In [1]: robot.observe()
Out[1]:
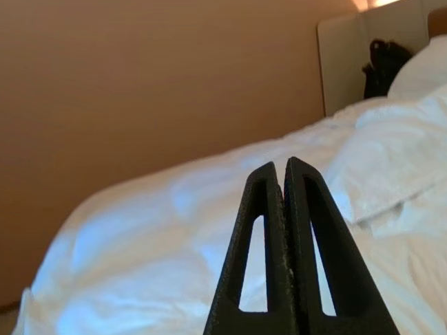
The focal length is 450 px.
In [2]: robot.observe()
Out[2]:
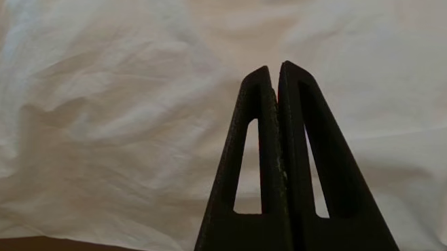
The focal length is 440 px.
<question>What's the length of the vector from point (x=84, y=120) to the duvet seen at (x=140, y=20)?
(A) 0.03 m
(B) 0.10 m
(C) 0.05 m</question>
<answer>(B)</answer>
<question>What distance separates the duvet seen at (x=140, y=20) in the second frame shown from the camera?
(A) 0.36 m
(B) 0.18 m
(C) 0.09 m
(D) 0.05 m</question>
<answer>(A)</answer>
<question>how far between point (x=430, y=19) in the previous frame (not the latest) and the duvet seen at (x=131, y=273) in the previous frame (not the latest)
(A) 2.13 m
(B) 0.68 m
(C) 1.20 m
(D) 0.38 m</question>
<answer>(A)</answer>
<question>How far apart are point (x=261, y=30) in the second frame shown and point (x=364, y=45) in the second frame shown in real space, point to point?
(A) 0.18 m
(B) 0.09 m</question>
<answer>(B)</answer>
